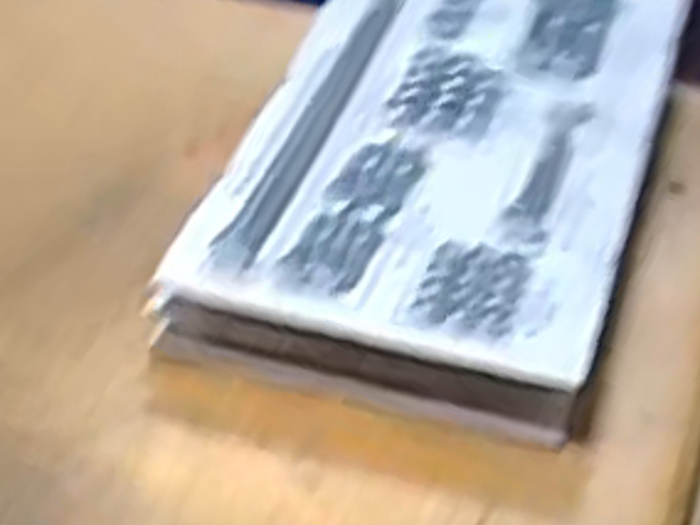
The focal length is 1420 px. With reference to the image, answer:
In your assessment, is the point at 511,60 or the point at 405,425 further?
the point at 511,60

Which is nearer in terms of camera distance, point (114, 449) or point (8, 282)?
point (114, 449)

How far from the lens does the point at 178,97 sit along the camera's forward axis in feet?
2.83

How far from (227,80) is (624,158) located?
266 mm

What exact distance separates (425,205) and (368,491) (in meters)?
0.15

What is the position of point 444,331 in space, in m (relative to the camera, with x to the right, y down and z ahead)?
(0.039, 0.029, 0.604)

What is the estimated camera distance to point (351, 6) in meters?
0.85

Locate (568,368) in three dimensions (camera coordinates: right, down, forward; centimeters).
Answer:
(8.8, 4.3, 59.0)

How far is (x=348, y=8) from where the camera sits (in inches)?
33.61

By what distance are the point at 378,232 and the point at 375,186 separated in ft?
0.11

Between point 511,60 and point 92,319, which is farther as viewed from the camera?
point 511,60

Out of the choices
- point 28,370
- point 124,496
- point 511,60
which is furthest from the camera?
point 511,60

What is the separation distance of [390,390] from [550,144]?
173mm

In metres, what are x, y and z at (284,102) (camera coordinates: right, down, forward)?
(-0.034, -0.082, 0.730)

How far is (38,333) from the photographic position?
0.66m

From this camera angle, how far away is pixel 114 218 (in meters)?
0.76

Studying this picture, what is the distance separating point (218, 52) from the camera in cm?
89.7

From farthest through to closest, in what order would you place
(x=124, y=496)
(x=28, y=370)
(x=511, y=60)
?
(x=511, y=60) > (x=28, y=370) > (x=124, y=496)

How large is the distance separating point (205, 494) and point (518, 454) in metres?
0.14

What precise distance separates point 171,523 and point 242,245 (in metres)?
0.13

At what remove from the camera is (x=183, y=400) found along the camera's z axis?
2.070 ft

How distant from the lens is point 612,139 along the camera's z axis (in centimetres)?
73.6

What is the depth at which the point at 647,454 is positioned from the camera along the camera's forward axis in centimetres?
63.4
